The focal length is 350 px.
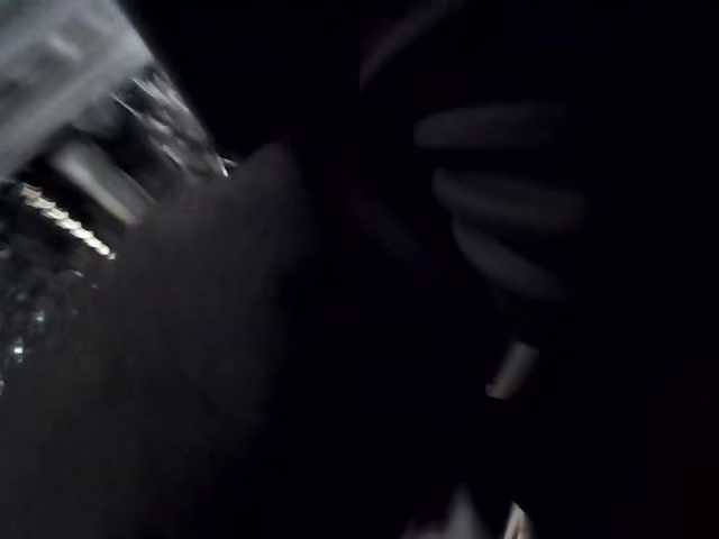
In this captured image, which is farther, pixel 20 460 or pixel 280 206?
pixel 280 206

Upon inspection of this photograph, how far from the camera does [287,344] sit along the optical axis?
0.070 meters

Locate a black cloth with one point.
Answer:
(192, 372)

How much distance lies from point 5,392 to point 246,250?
1.76 inches

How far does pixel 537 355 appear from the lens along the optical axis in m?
0.069

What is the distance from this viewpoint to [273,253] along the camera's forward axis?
75mm

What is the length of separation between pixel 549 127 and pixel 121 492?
0.092m

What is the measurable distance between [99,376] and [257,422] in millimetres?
28

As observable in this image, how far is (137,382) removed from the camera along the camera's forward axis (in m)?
0.061

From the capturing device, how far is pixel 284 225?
77mm

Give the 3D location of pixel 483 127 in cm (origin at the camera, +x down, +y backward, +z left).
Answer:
(-3.0, -6.6, -2.2)

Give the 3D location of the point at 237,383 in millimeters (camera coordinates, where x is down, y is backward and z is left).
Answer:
(17, -64, 24)

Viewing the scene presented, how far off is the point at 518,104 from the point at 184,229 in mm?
69

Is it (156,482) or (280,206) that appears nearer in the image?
(156,482)

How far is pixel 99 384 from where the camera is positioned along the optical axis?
0.196 ft

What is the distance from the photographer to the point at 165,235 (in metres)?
0.072

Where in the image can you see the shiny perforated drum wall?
(67,191)

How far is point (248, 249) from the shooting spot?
74 millimetres
